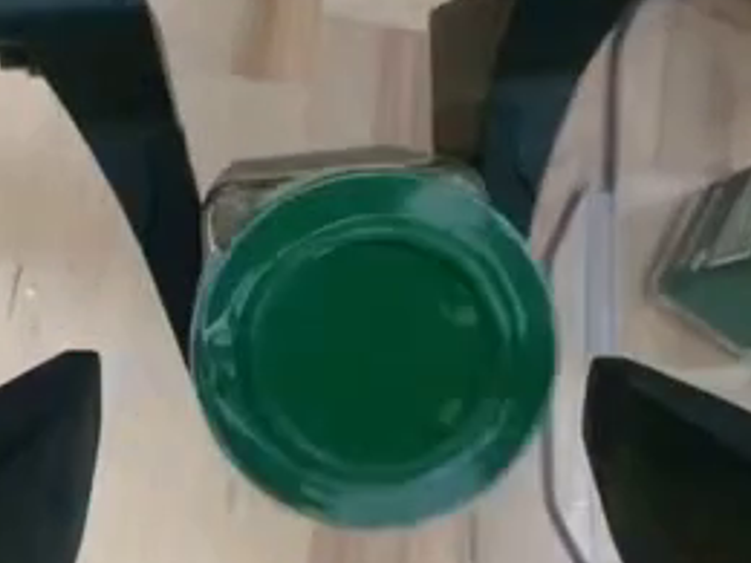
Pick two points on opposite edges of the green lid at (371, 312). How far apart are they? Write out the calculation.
Physical size ≈ 4.5 cm
Endpoints: (371, 168), (371, 526)
Size in the image = 526 - 168 = 358 px
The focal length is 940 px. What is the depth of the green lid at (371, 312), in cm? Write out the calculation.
Distance = focal length × physical size / size in the image = 940 × 4.5 / 358 = 11.8 cm
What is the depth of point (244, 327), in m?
0.12
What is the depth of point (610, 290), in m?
0.31
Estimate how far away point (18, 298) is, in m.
0.28
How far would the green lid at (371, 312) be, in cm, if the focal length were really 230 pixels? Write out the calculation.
Distance = focal length × physical size / size in the image = 230 × 4.5 / 358 = 2.9 cm
